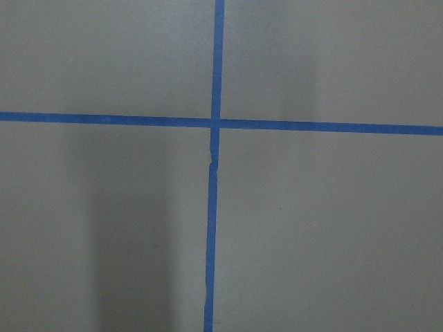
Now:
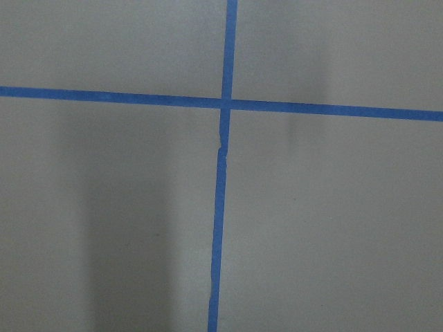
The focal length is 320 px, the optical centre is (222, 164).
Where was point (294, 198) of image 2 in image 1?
[280, 208]
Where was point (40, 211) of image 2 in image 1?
[47, 225]
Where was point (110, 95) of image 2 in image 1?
[110, 117]
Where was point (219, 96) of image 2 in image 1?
[209, 116]
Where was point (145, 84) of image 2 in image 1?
[142, 107]
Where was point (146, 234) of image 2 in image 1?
[145, 244]
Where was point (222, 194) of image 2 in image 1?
[214, 205]
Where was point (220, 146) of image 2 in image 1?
[211, 161]
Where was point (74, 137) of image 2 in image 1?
[78, 157]
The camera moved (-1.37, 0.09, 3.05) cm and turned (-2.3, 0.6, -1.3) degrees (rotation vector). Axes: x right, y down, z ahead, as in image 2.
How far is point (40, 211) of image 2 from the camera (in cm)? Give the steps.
In image 1: (47, 225)
Lens distortion: small
Without the rotation = (47, 225) rotated by (2.3, -0.6, 1.3) degrees = (43, 208)
Shift in x = 43 − 40 = 3 px, too small to triangulate
Estimated depth ≈ 33.1 cm
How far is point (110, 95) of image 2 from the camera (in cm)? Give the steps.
In image 1: (110, 117)
Lens distortion: small
Without the rotation = (110, 117) rotated by (2.3, -0.6, 1.3) degrees = (107, 101)
Shift in y = 101 − 95 = 6 px, too small to triangulate
Estimated depth ≈ 32.0 cm
